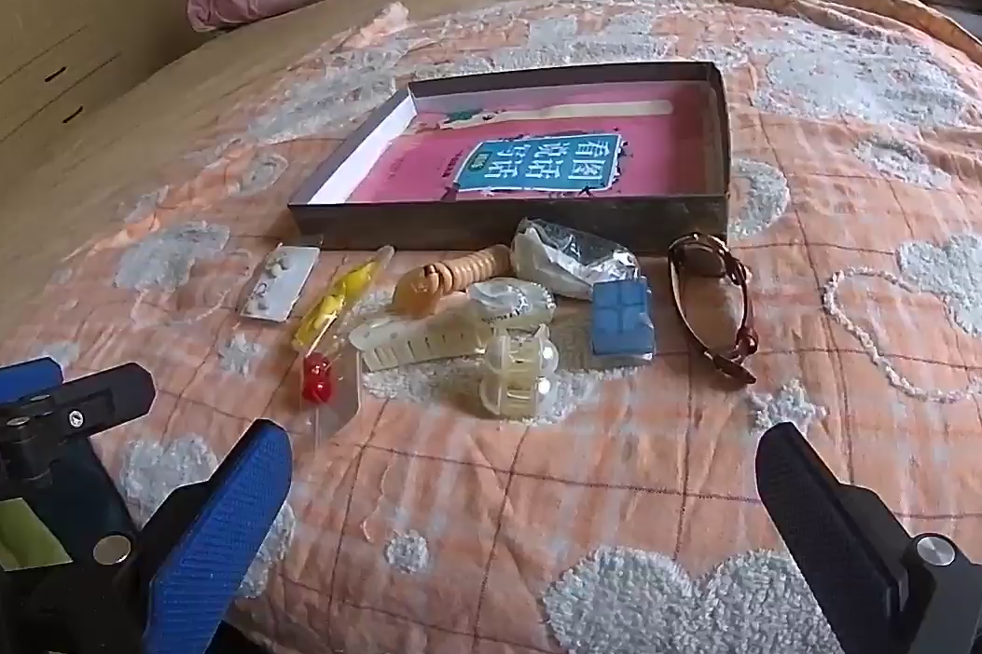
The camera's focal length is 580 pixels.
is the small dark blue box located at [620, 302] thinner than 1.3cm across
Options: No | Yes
No
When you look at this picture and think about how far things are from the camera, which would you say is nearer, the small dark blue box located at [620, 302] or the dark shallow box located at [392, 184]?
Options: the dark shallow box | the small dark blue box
the small dark blue box
